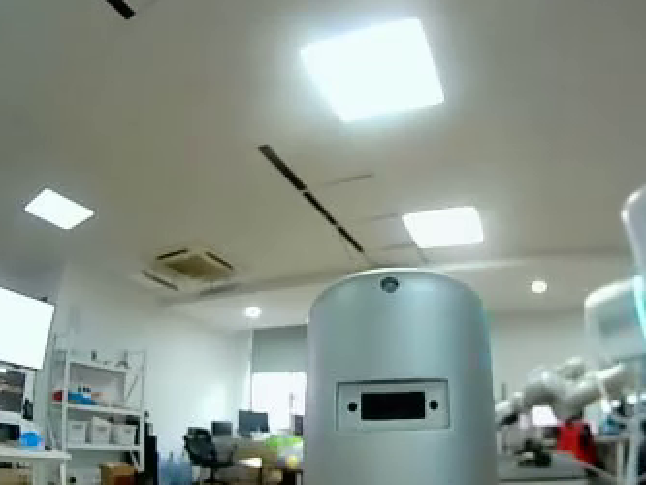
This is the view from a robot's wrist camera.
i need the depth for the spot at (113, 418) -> about 4.187 m
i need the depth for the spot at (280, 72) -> about 2.117 m
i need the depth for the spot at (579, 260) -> about 3.535 m
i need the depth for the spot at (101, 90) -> about 2.148 m
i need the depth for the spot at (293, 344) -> about 5.881 m
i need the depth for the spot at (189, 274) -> about 4.716 m
